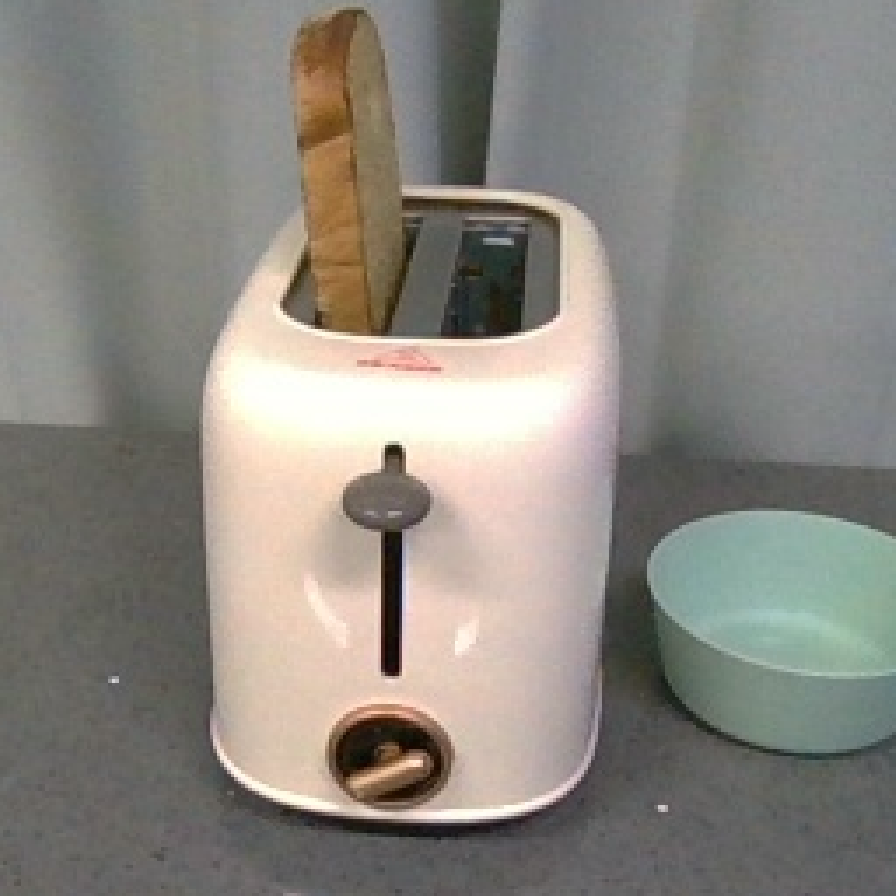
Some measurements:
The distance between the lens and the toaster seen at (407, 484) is 372 mm.
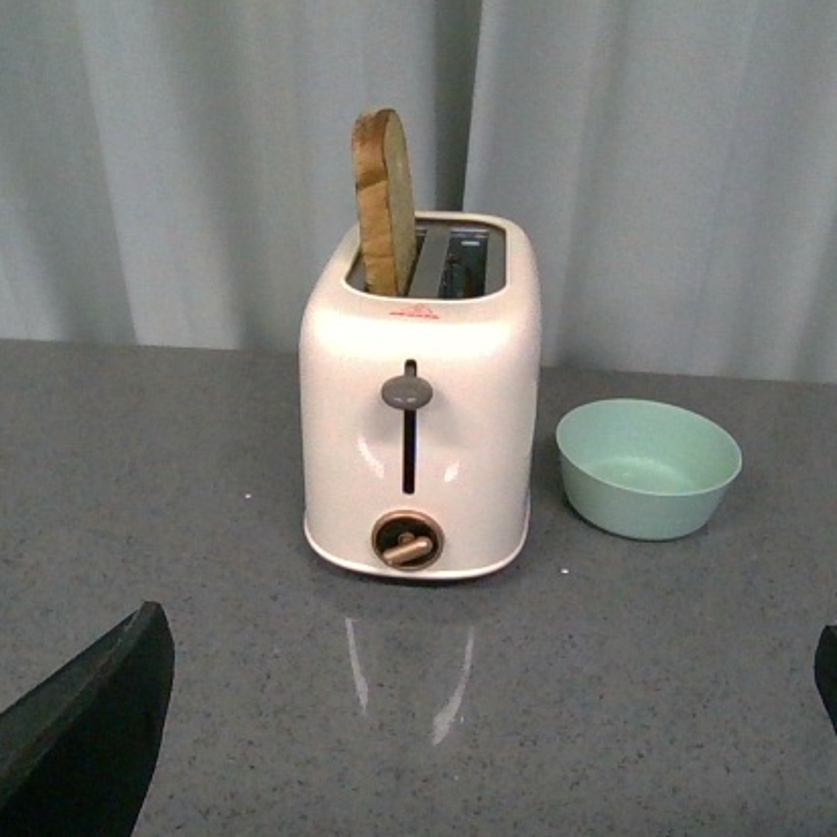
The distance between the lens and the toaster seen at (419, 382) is 375 mm.
